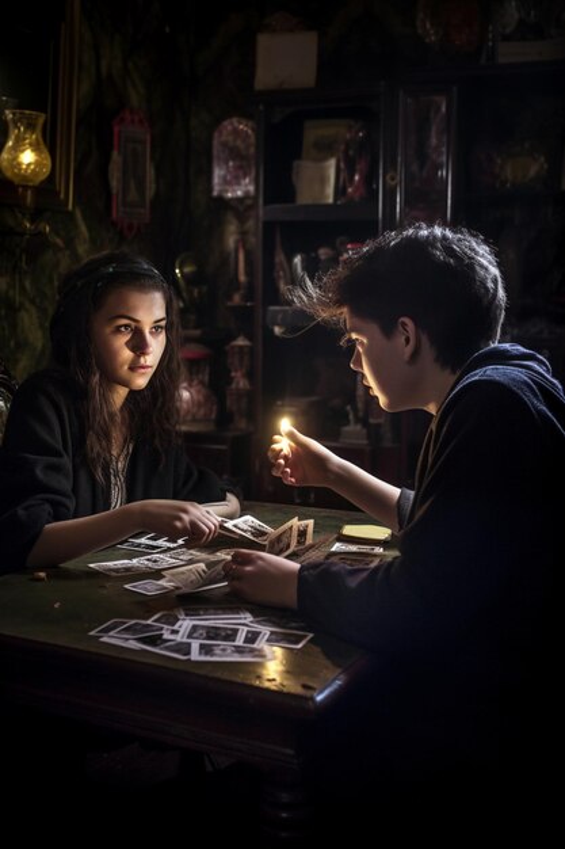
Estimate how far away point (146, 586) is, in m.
1.918
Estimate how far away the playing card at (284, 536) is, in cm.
216.6
